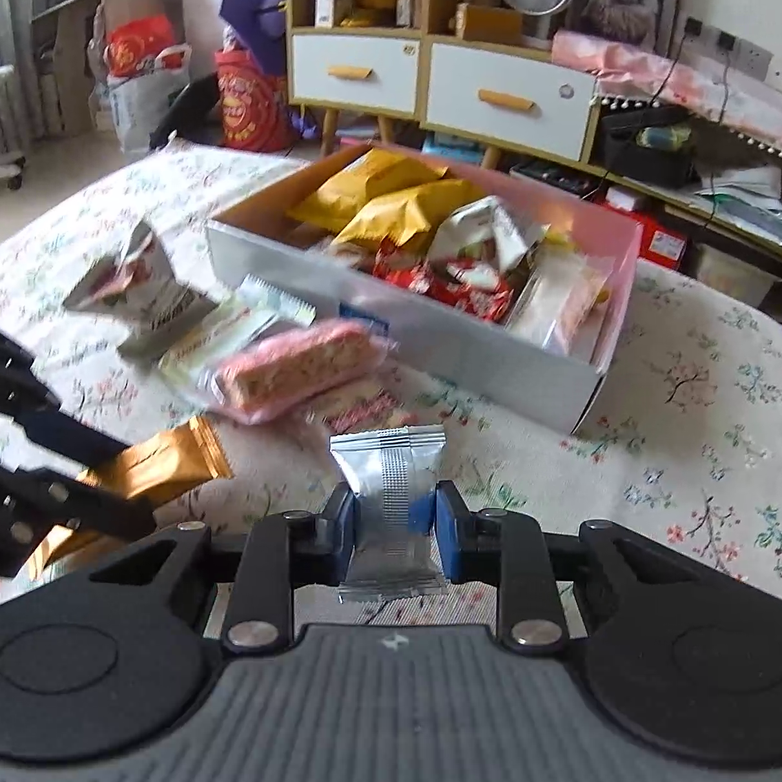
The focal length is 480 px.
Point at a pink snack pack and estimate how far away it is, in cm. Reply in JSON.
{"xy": [285, 369], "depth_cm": 20.9}
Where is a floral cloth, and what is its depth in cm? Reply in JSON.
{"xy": [708, 445], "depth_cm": 23.2}
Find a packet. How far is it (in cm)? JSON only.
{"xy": [389, 468], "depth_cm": 13.2}
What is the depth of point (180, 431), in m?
0.180
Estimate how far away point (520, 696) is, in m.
0.045
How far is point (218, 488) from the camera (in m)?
0.201
